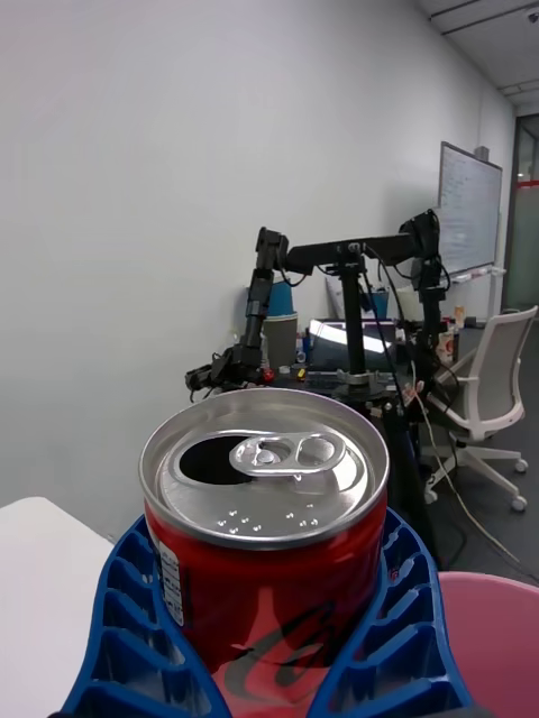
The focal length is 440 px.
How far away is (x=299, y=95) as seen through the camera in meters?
2.180

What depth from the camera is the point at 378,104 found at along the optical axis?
9.223 feet

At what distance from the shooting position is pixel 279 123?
2.091m

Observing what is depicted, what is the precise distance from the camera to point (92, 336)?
1.480m

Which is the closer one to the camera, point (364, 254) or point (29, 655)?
point (29, 655)

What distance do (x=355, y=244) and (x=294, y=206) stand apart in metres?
1.621

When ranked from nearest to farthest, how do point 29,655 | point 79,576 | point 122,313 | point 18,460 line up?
point 29,655
point 79,576
point 18,460
point 122,313

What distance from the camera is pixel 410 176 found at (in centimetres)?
329.0

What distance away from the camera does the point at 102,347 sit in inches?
59.46

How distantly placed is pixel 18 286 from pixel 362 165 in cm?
219.6

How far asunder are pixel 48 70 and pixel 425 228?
1.217 meters

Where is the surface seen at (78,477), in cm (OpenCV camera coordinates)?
(-64.1, 39.2, 149.2)

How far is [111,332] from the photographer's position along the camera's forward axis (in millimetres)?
1531

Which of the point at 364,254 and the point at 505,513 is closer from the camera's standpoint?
the point at 364,254

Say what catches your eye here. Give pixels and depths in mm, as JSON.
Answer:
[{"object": "wall-mounted whiteboard", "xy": [465, 210], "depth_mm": 3419}, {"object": "black articulated rig", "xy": [354, 314], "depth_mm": 819}, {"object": "white swivel chair", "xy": [490, 393], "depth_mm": 2103}, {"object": "white wall", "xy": [168, 202], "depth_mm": 1657}]

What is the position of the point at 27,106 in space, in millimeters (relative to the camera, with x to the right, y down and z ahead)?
(-685, -738, 1247)

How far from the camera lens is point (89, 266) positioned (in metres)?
1.443

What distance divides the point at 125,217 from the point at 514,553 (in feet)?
6.578
